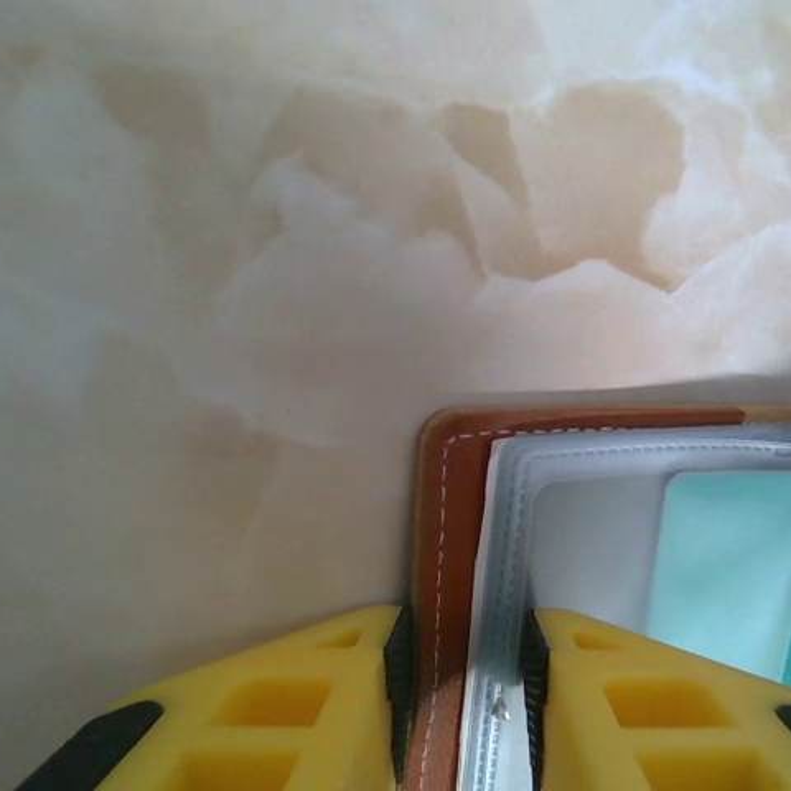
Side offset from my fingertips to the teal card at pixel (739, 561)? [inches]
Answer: Something like 1.8in to the right.
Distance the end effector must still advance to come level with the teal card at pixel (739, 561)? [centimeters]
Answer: 1.7cm or so.
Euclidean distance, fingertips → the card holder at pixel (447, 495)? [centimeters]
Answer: Roughly 2.3cm.
